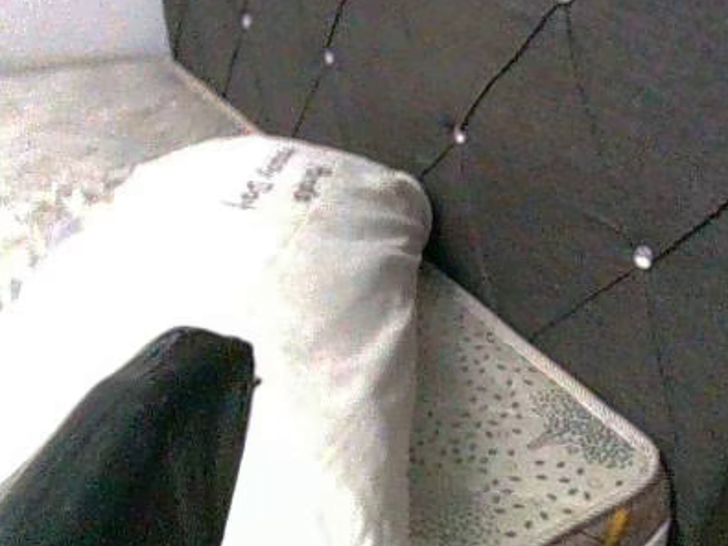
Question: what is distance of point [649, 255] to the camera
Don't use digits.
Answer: five hundred forty-eight millimetres

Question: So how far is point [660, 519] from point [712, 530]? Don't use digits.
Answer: fifty-two millimetres

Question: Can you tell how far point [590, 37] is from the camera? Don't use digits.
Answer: five hundred thirty-four millimetres

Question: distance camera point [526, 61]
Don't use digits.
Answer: six hundred nine millimetres

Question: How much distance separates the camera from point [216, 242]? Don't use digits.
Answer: five hundred ninety-three millimetres

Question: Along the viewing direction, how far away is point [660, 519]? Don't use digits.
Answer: five hundred eighty-two millimetres

